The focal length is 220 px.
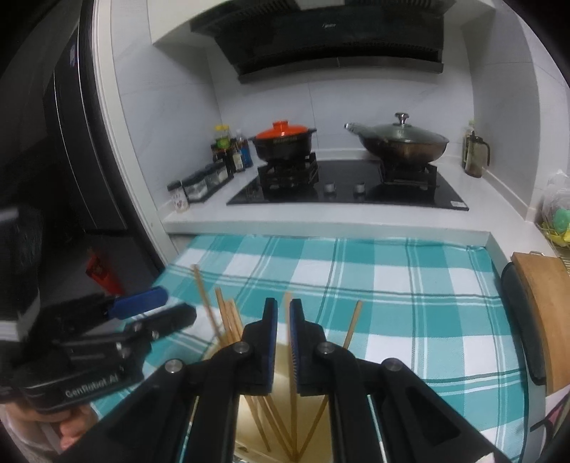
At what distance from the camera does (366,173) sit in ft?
2.361

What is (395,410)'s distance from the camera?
46 mm

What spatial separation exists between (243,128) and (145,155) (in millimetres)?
555

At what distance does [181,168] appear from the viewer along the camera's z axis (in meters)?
0.779

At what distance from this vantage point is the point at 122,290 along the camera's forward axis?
1.350 meters

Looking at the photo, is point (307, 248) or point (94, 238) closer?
point (307, 248)

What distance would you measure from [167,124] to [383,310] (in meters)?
0.917

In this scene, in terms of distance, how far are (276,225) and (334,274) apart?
0.676 ft

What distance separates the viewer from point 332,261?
1.556 feet

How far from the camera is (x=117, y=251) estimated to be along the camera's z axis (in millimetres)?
920

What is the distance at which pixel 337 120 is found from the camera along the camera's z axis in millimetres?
841

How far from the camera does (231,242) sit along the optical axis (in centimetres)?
60.8

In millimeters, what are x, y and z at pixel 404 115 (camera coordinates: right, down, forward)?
(396, -421, 528)

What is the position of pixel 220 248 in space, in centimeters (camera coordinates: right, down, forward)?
(-17.0, 0.5, 59.5)

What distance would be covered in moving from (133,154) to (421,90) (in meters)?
1.150

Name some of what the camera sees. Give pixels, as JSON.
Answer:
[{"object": "wooden cutting board", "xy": [542, 303]}]

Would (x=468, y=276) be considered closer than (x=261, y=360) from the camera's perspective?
No

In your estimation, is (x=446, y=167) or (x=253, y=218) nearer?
(x=253, y=218)
